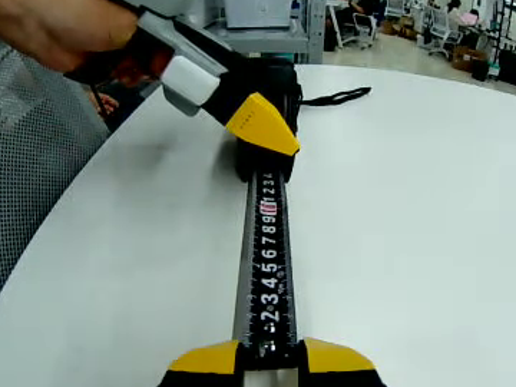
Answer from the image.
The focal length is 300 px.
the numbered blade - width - 2.4 centimetres.
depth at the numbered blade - 12.5 centimetres.
